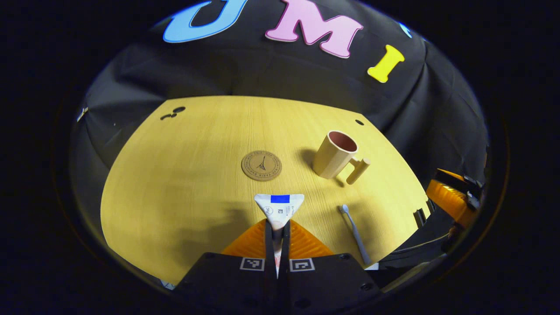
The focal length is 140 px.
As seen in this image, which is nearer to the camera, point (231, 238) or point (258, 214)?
point (231, 238)

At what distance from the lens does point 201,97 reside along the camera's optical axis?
50.4 centimetres

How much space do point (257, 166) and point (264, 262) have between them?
257mm

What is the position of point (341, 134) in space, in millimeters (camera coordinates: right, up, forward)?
(145, 74, 295)

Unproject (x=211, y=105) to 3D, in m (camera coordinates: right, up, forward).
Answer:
(-0.266, 0.257, 0.470)

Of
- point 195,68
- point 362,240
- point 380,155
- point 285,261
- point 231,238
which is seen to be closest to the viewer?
point 285,261

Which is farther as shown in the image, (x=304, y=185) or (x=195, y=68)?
(x=195, y=68)

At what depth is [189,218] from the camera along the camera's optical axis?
0.629 feet

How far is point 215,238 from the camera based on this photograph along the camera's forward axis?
183 mm

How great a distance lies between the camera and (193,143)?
1.038ft

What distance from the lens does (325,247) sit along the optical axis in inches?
3.25

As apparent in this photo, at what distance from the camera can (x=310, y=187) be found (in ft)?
0.987

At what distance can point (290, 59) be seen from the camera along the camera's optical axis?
15.68 inches

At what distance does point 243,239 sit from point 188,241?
0.529 feet

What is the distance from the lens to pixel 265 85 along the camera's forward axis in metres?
0.503

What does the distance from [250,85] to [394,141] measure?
0.979m

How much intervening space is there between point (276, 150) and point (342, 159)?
16.9 centimetres

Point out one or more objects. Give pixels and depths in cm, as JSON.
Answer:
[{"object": "round cork coaster", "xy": [261, 166], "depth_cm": 31.2}]
